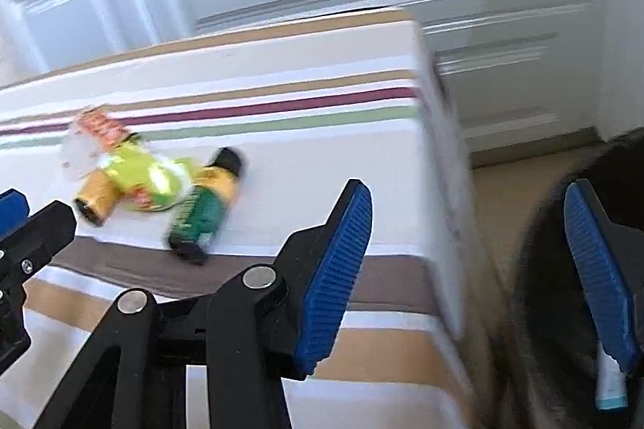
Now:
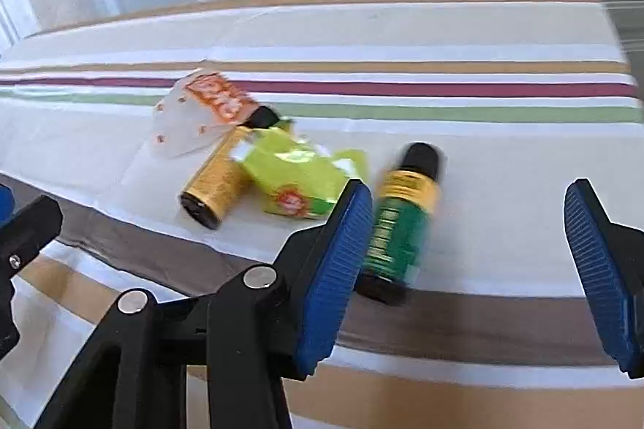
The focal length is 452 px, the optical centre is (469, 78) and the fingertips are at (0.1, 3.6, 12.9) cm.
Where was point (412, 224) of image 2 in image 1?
[206, 203]
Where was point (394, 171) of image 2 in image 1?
[204, 168]
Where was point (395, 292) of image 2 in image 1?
[196, 253]
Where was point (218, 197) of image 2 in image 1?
[99, 200]
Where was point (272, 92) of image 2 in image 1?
[146, 124]
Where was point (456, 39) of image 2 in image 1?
[284, 66]
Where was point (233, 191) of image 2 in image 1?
[109, 196]
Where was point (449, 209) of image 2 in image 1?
[250, 194]
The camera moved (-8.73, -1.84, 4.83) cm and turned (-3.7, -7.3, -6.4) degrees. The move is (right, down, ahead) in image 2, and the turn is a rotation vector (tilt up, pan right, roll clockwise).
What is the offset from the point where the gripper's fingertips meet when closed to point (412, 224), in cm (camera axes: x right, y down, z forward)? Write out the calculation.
Same point in image 1: (206, 203)
Lens distortion: too large to triangulate
Depth ≈ 16.3 cm
Right of the camera ≈ -2.1 cm
Down from the camera ≈ 5.5 cm
From the fingertips = (right, down, depth) - fingertips = (-2.1, 5.5, 16.3) - (0.1, 3.6, 12.9) = (-2.2, 1.9, 3.4) cm
Between the fingers? no
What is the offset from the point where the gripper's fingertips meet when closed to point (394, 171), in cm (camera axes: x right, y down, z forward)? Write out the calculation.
Same point in image 1: (204, 168)
Lens distortion: too large to triangulate
Depth ≈ 18.4 cm
Right of the camera = (x - centre x) · depth / focal length = (394 - 469) · 18.4 / 452 = -3.1 cm
Down from the camera = (y - centre y) · depth / focal length = (171 - 78) · 18.4 / 452 = 3.8 cm
From the fingertips = (right, down, depth) - fingertips = (-3.1, 3.8, 18.4) - (0.1, 3.6, 12.9) = (-3.2, 0.2, 5.5) cm
Between the fingers? no
